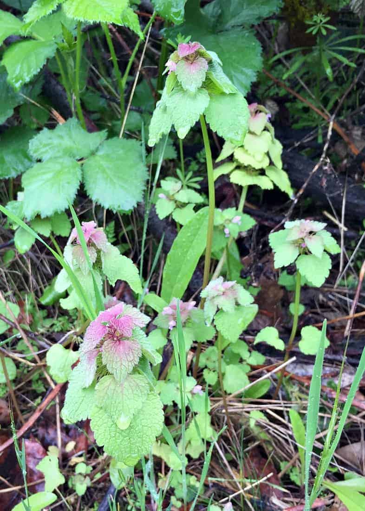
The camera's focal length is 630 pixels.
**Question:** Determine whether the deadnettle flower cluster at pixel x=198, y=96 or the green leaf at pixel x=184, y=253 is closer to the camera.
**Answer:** The deadnettle flower cluster.

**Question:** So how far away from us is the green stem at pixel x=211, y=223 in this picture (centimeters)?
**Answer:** Roughly 31.6 centimeters.

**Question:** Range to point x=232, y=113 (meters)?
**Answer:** Roughly 0.274 meters.

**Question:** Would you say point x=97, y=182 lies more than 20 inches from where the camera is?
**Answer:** No.

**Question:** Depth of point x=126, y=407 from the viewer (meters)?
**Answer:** Roughly 0.240 meters.

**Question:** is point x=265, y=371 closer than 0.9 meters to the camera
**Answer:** Yes.

